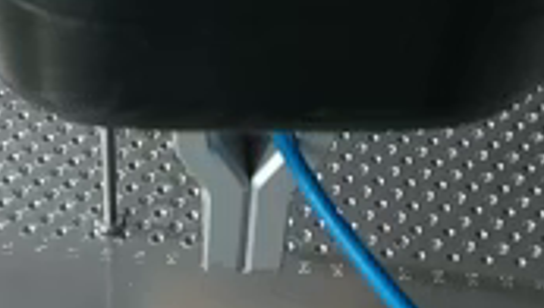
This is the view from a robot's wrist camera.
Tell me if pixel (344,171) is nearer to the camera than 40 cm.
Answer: no
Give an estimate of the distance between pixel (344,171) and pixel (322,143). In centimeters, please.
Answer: Roughly 2.4 cm in a straight line.
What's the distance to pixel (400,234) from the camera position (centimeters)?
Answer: Estimated at 60.4 cm.
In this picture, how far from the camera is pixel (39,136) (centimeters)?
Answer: The camera is 63.0 cm from pixel (39,136).
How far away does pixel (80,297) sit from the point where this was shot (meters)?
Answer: About 0.543 m from the camera.
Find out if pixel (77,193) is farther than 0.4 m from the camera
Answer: yes
